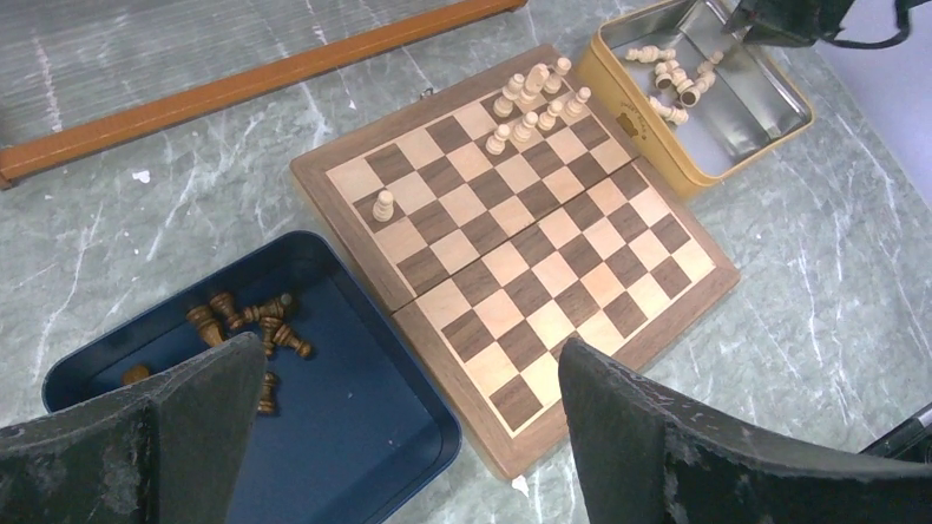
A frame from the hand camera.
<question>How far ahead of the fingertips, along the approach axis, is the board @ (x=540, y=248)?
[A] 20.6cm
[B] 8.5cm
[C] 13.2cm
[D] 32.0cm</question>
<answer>A</answer>
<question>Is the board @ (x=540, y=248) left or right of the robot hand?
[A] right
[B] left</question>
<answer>A</answer>
